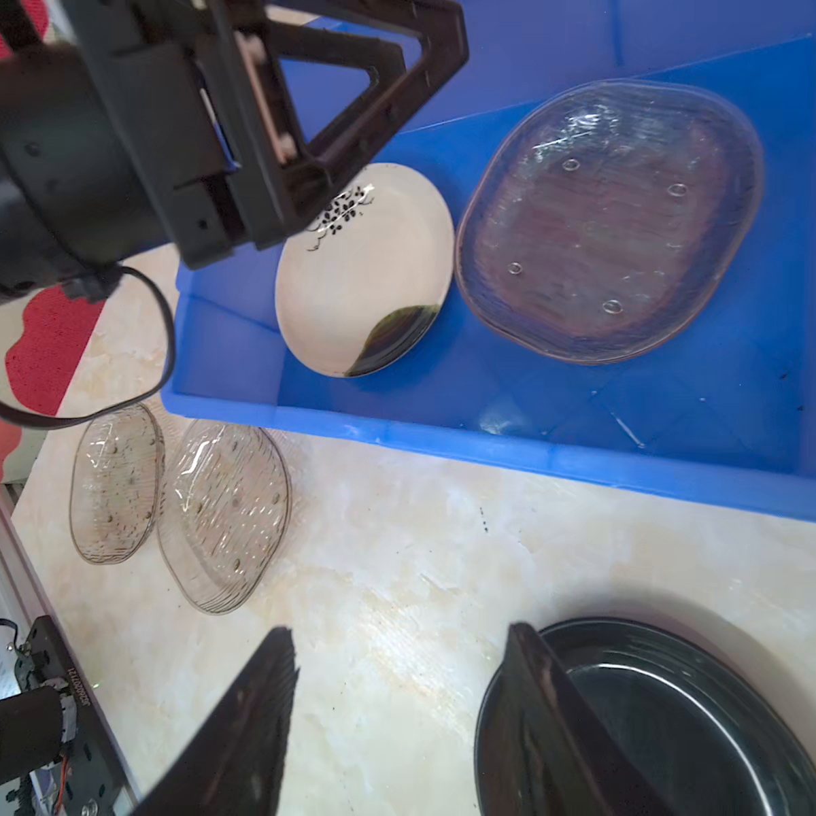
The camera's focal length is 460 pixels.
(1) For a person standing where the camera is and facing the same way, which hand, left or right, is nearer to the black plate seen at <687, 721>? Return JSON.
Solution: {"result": "right"}
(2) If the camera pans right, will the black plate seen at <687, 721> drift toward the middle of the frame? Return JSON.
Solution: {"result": "yes"}
